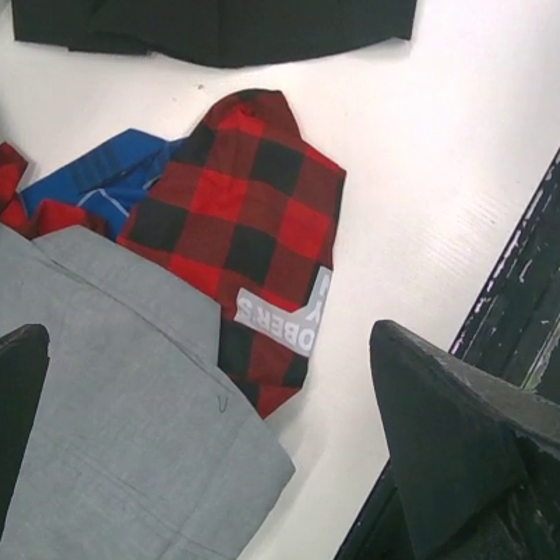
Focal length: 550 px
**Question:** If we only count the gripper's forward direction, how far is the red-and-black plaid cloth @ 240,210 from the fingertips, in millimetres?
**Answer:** About 211 mm along the axis.

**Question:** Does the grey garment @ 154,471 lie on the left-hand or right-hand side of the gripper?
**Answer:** For the grey garment @ 154,471, it's left.

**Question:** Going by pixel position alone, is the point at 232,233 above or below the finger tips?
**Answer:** The point at 232,233 appears above the finger tips in the image.

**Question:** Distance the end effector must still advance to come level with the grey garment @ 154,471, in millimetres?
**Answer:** Estimated 43 mm.

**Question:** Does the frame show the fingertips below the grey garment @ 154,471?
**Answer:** No.

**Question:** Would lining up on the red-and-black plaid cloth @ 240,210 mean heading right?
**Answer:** yes

